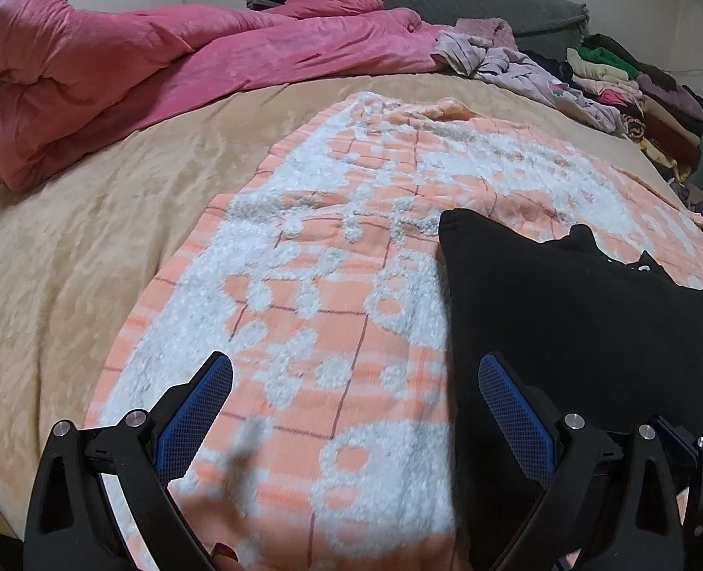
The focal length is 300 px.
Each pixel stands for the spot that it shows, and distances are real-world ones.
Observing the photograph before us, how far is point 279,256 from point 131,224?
0.566ft

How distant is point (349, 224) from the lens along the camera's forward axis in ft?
0.730

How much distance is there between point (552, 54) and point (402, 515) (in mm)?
2146

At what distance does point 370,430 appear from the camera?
0.460ft

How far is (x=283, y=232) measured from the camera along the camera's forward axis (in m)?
0.221

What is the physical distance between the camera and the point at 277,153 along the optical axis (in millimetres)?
291

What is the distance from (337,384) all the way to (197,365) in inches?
3.31

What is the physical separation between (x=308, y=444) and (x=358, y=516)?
0.045 metres

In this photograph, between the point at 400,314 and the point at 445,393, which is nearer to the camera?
the point at 445,393

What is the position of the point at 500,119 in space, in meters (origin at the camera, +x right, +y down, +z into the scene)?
(0.286, -0.315, 0.467)

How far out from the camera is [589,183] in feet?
1.092

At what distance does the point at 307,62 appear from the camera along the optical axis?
0.535 m

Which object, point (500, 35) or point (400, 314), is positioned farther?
point (500, 35)

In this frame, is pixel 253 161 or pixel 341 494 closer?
pixel 341 494

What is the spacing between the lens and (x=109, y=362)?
0.486ft

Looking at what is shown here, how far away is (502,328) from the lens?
0.154 meters

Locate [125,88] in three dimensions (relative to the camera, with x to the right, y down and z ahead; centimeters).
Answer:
(-42.1, -35.7, 35.4)

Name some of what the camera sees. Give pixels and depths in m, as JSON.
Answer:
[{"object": "pink duvet", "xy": [157, 72], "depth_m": 0.404}, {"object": "orange-and-white patterned blanket", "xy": [334, 304], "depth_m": 0.189}, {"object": "loose lilac garment", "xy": [517, 66], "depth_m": 0.671}]
